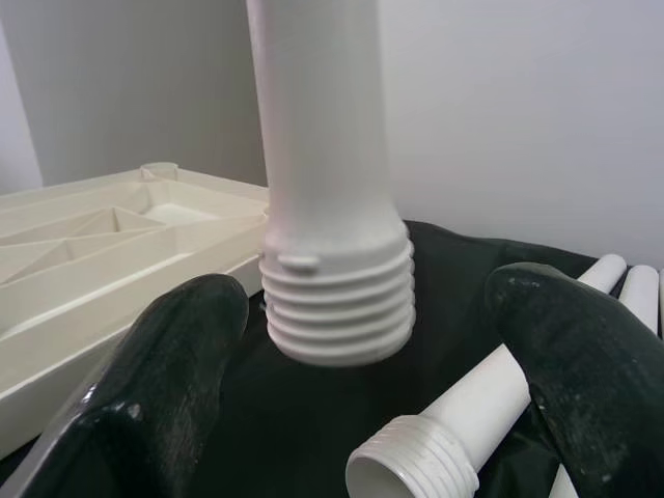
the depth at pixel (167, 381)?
6 cm
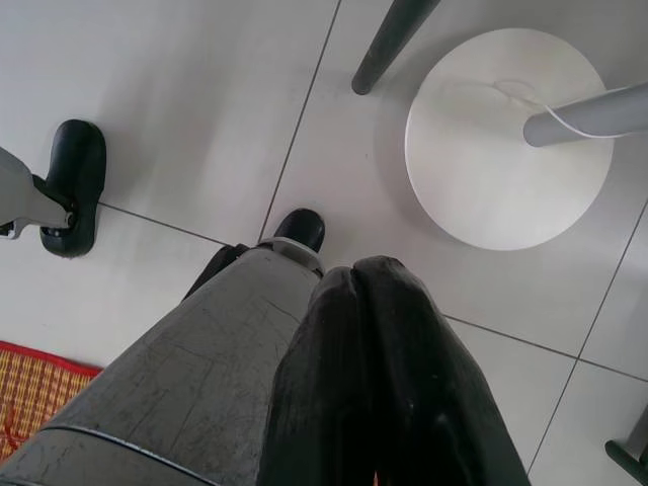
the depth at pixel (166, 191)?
59 cm
